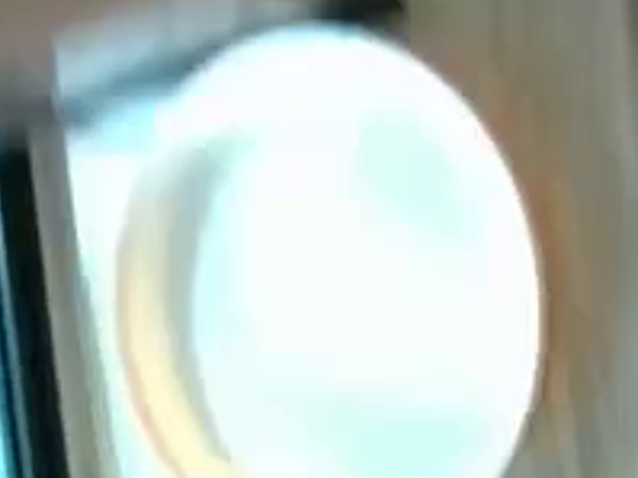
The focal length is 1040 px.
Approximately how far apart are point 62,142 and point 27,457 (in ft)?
0.463

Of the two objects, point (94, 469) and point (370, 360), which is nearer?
point (370, 360)

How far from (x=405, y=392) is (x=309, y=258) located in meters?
0.063

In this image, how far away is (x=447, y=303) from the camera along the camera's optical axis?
1.150 ft

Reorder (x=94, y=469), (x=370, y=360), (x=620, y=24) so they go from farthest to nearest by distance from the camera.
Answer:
(x=94, y=469), (x=370, y=360), (x=620, y=24)

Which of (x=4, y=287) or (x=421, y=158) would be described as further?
(x=4, y=287)

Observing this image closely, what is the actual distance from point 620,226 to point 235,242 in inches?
6.01

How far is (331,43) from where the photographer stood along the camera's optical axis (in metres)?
0.369

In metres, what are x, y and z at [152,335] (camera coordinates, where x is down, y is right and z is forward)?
(0.040, -0.069, 0.430)

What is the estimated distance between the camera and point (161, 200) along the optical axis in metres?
0.430

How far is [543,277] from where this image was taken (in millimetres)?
326

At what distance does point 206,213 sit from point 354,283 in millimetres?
75

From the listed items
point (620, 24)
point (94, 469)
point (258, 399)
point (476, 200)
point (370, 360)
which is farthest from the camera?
point (94, 469)

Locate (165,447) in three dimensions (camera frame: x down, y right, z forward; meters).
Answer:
(0.085, -0.063, 0.415)

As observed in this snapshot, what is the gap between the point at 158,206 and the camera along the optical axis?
16.97 inches

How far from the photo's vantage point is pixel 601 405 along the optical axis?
31.8 centimetres

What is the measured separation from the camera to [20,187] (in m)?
0.475

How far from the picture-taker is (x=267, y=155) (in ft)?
1.302

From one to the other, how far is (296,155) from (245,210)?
3.2cm

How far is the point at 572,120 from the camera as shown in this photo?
325 millimetres

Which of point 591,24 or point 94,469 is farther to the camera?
point 94,469

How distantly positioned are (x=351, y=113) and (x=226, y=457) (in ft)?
0.474

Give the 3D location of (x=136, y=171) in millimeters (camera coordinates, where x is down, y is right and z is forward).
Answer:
(-27, -75, 434)
